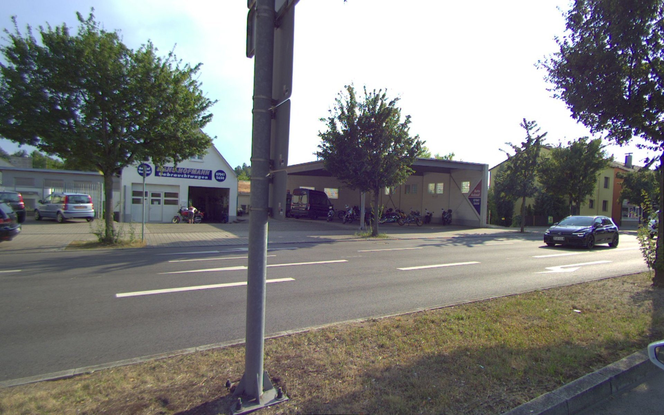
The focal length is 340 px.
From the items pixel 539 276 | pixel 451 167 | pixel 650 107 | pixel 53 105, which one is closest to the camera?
pixel 650 107

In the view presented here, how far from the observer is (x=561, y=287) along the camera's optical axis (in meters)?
6.21

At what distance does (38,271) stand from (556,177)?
32.8 metres

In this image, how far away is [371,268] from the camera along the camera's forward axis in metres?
8.32

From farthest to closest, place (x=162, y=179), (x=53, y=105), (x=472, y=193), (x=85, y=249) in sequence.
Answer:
1. (x=472, y=193)
2. (x=162, y=179)
3. (x=53, y=105)
4. (x=85, y=249)

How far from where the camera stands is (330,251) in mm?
11696

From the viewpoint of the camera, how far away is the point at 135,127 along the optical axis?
1260 cm

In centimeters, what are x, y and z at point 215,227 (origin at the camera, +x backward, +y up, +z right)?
(-1897, -93, -660)

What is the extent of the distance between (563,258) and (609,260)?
1.25 m

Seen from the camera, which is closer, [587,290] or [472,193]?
[587,290]

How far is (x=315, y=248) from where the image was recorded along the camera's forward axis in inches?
485

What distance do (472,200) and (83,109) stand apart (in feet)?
90.8

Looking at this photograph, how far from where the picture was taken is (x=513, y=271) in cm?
833

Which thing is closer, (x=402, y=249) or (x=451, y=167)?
(x=402, y=249)

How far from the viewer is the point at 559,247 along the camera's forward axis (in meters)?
14.3

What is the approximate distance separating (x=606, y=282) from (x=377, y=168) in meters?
12.3

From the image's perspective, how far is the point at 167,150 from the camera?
46.1 feet

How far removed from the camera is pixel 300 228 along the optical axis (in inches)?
804

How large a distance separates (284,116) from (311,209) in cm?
2999

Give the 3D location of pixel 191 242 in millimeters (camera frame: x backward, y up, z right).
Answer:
(-13033, -1213, -5495)

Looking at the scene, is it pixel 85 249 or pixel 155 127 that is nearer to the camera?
pixel 85 249

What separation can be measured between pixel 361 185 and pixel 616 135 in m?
12.0

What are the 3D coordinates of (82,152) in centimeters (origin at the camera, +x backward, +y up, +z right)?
(-1161, 188, -859)
